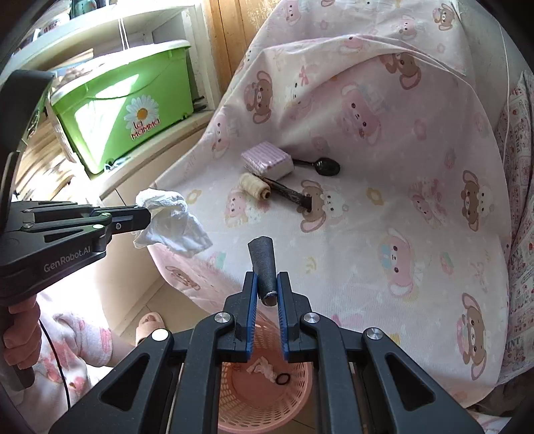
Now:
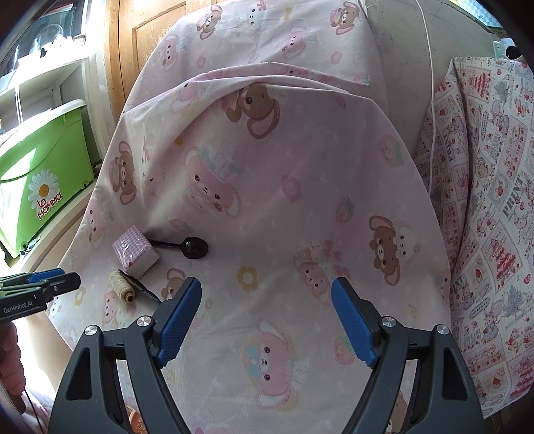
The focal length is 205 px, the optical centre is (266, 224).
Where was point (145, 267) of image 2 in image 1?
[279, 175]
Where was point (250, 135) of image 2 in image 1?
[401, 85]
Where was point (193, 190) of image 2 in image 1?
[346, 114]
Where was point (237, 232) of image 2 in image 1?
[370, 158]
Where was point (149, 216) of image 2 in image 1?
[282, 136]
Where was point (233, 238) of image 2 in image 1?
[365, 163]
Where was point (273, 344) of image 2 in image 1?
[400, 245]
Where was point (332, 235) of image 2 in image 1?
[439, 176]
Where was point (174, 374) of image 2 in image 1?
[315, 261]
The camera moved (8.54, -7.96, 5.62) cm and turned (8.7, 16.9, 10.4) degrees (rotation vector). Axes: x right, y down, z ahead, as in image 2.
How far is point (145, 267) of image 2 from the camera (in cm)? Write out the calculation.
Same point in image 1: (279, 175)
Lens distortion: too large to triangulate
Estimated depth ≈ 23.7 cm
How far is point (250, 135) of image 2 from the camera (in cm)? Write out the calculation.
Same point in image 1: (401, 85)
Lens distortion: too large to triangulate
Estimated depth ≈ 16.4 cm
